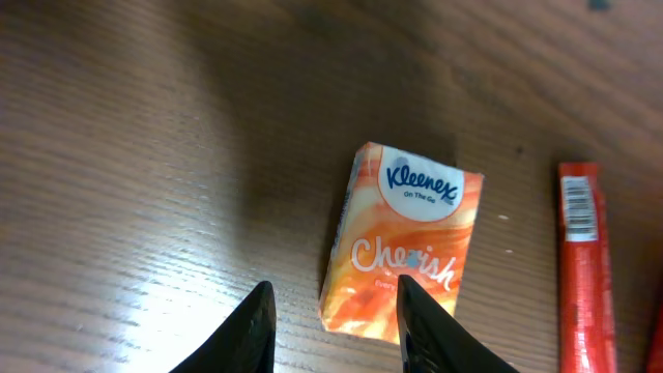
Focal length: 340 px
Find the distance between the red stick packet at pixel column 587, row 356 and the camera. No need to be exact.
17 cm

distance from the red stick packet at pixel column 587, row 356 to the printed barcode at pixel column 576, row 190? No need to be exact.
8 cm

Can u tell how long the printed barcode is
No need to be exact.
3 cm

